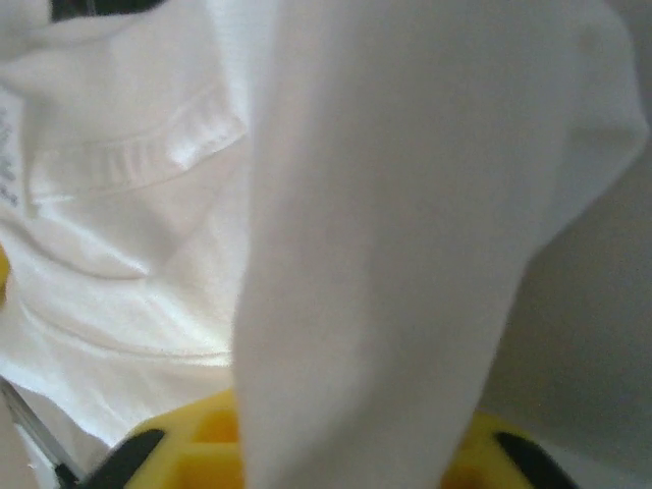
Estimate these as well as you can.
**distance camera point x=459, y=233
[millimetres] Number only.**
75

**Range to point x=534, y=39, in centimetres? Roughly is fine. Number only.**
6

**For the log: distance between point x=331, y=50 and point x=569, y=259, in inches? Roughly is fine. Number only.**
2

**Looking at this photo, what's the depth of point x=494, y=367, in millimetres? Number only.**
82

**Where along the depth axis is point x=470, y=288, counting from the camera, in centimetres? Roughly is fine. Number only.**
8

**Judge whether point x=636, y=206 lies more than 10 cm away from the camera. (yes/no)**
No

